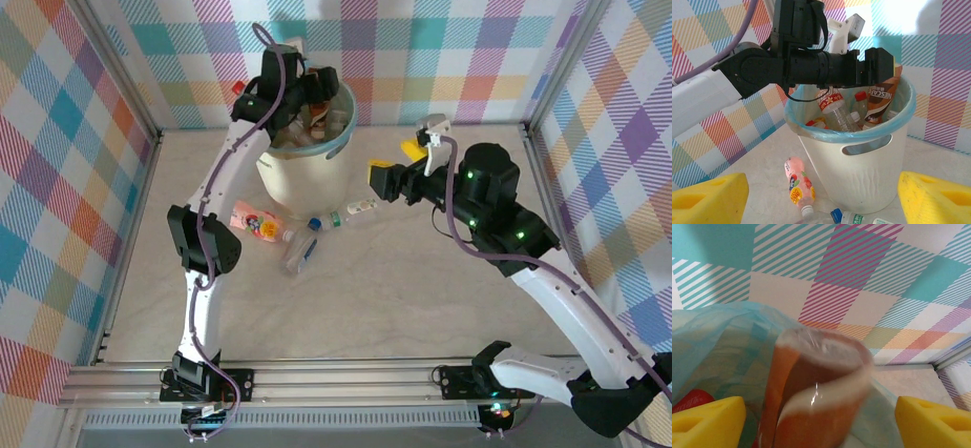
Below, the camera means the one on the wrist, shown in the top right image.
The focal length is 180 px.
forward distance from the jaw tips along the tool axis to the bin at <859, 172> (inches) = 8
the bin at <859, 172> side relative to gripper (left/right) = right
